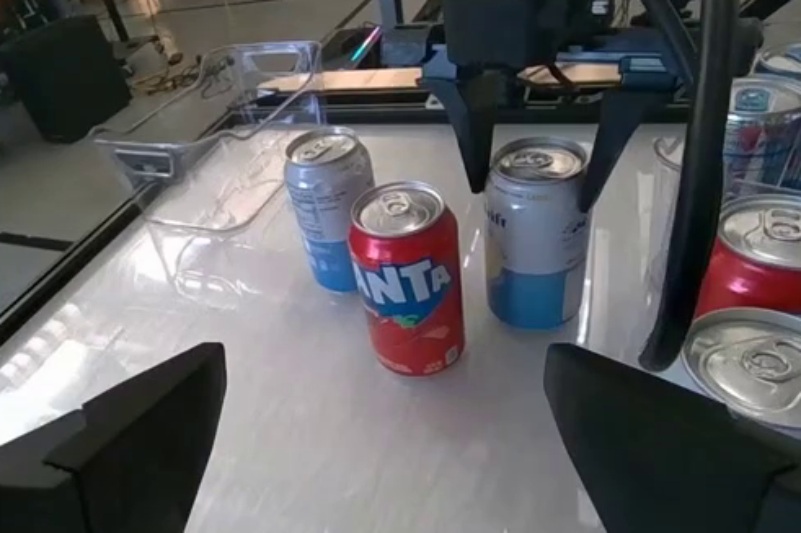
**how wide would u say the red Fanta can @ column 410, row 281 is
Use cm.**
About 6.0 cm

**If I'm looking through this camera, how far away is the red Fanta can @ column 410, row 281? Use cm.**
About 29.5 cm

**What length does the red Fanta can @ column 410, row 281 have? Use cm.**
About 12.5 cm

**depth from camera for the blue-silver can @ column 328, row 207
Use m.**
About 0.385 m

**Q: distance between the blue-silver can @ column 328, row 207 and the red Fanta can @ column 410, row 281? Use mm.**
About 115 mm

